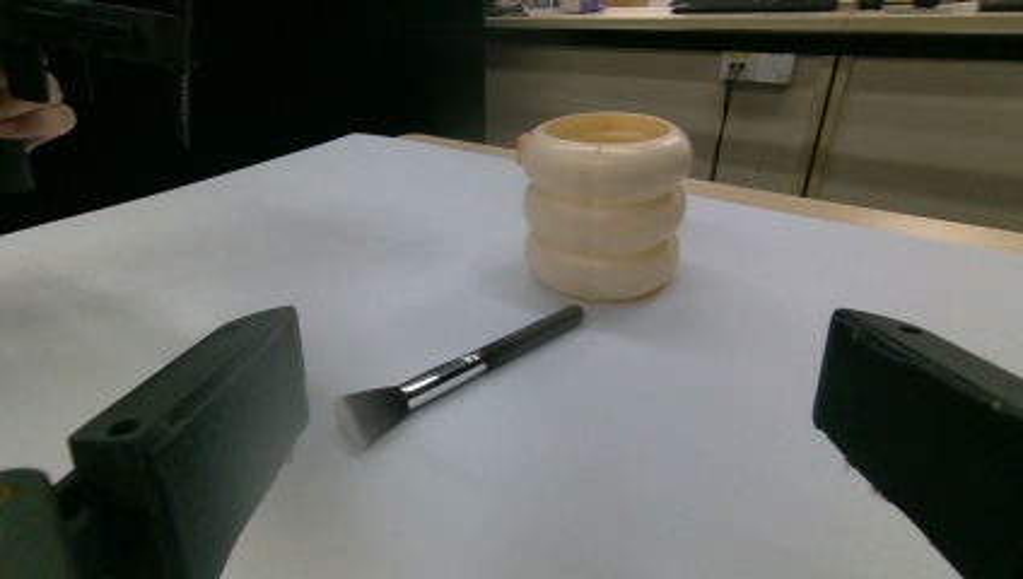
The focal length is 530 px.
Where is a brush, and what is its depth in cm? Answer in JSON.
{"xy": [375, 408], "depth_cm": 24.0}
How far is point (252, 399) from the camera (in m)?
0.07
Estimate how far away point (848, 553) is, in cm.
18.3
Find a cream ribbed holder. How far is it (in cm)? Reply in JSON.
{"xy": [606, 162], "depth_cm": 28.0}
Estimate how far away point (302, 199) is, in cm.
51.5
